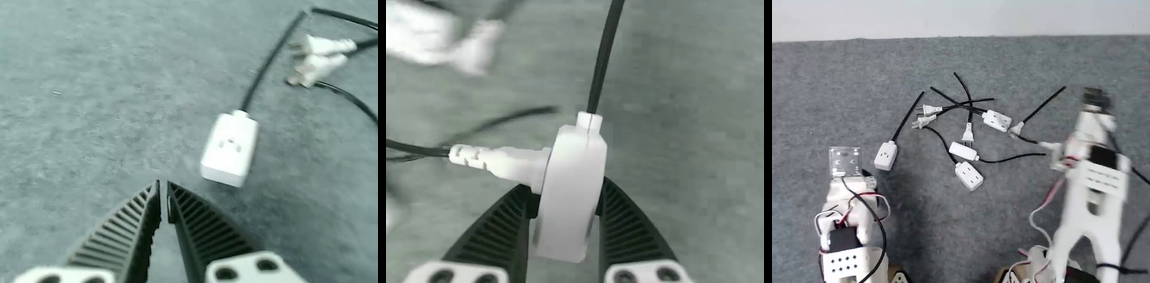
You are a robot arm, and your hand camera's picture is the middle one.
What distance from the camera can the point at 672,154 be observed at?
202 millimetres

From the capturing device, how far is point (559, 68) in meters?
0.198

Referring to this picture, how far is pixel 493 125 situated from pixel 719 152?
0.171m

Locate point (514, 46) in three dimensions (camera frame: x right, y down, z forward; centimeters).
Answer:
(-4.9, -7.0, 19.6)

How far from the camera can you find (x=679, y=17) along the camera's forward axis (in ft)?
0.656

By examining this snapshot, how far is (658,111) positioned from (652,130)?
0.015 meters

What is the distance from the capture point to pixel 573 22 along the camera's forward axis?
7.76 inches

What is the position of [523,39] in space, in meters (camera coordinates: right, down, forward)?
(-0.042, -0.075, 0.196)

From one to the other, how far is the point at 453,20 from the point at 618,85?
0.129 m

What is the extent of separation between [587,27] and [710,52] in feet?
0.311

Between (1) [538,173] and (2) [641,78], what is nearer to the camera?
(1) [538,173]

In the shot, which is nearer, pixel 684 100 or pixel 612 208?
pixel 612 208

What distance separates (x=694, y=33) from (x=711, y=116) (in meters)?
0.064

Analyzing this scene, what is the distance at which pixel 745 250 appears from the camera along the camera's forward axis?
0.207 metres

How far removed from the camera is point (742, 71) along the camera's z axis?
0.664ft

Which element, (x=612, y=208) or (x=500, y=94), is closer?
(x=612, y=208)

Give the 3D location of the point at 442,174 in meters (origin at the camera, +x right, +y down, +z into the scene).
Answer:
(-0.101, 0.024, 0.196)

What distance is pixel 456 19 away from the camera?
0.195 metres

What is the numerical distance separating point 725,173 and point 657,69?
3.71 inches

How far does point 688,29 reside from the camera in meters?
0.200

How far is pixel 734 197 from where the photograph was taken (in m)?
0.205
